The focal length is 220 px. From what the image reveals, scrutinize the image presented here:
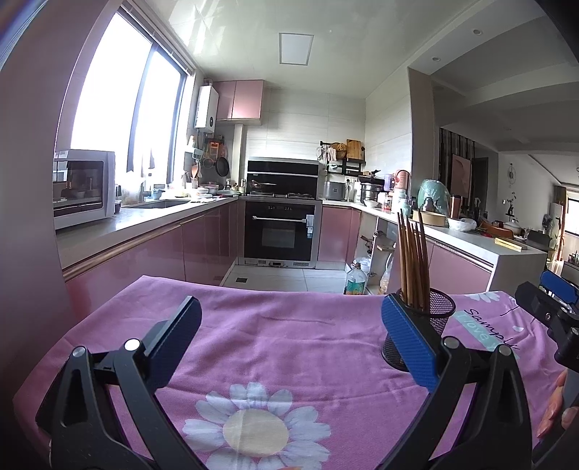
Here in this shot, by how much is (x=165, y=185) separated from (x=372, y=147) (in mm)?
2347

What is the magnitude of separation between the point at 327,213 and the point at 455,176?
8.080 ft

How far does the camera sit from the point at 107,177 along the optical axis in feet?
1.78

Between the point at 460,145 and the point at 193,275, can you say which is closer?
the point at 193,275

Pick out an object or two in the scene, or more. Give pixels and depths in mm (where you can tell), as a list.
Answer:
- printed daisy (253, 428)
- holder (432, 322)
- chopsticks (413, 259): 282 mm

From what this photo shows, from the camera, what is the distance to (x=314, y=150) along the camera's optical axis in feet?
8.90

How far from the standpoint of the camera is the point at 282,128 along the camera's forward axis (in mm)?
2638

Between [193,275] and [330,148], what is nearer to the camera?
[193,275]

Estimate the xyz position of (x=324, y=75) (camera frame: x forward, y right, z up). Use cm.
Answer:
(203.4, 38.1, 180.0)

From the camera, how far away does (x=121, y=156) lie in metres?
1.16

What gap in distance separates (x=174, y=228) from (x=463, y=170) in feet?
13.29

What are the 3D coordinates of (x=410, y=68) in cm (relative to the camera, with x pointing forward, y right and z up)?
(140.7, 111.1, 153.4)

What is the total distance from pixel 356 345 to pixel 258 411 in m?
0.17

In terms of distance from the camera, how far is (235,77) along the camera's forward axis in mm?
2138

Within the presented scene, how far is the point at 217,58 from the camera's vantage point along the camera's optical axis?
65.33 inches

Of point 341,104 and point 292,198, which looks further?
point 341,104

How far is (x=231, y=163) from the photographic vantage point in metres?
2.66

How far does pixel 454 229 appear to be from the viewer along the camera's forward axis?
947mm
